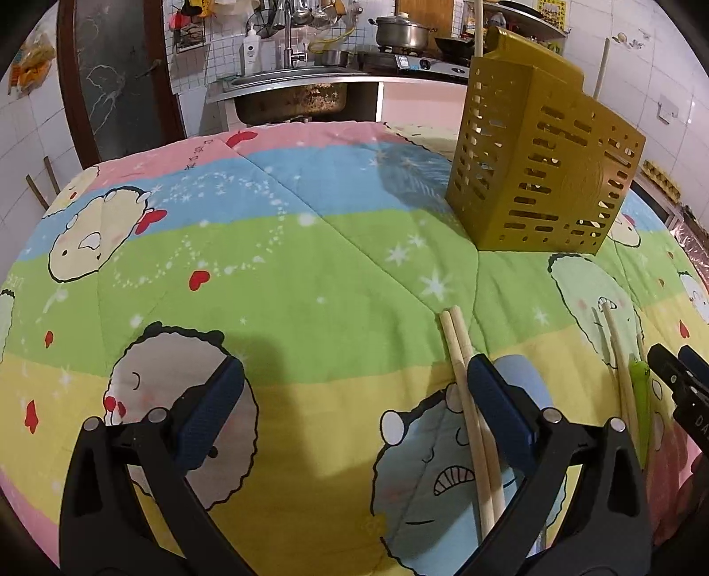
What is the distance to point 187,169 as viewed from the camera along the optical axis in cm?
23.7

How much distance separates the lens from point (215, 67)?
88.1cm

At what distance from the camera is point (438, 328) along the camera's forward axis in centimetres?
13.6

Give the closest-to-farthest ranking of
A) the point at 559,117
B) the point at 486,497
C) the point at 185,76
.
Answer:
1. the point at 486,497
2. the point at 559,117
3. the point at 185,76

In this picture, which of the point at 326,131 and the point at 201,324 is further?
the point at 326,131

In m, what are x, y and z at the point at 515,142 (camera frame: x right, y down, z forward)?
(0.092, -0.080, 0.121)

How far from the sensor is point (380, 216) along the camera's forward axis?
0.621ft

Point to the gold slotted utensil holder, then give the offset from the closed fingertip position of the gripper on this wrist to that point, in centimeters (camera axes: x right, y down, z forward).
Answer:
(541, 163), offset (11.6, -10.8, -0.2)

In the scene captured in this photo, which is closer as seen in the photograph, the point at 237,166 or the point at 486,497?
the point at 486,497

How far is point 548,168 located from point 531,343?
109 mm

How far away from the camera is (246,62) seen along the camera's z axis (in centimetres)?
90.2

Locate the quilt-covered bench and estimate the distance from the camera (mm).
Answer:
(310, 274), 154 mm

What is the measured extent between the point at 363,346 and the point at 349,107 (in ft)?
3.72

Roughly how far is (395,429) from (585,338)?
0.14 meters

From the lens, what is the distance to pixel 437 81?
2.855 ft

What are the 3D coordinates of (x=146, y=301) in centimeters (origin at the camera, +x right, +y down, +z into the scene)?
(-12.9, 1.2, 13.4)

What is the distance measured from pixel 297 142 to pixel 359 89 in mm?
864

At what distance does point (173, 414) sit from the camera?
0.215 feet

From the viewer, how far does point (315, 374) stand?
0.12 meters
